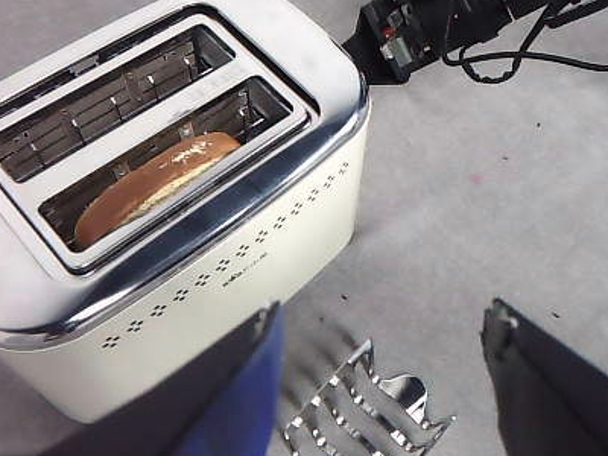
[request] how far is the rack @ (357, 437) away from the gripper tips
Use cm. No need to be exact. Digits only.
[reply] 38
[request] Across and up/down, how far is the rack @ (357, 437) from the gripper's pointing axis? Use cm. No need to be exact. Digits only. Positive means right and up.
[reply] (-2, -26)
